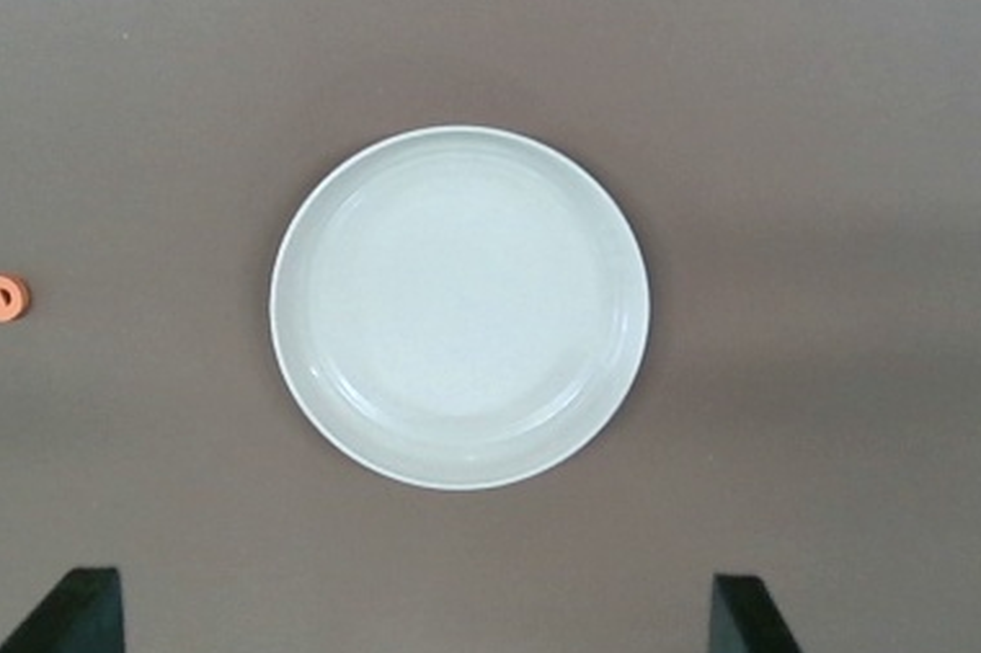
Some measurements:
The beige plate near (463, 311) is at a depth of 54.4cm.
